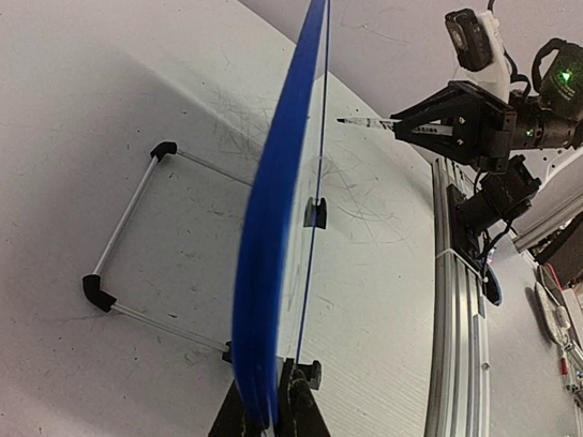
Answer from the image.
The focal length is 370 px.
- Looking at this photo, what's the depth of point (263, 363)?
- 5.2 cm
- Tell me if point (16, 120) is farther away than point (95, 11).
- no
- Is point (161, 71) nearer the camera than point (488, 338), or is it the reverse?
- point (161, 71)
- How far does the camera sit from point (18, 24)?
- 26.6 cm
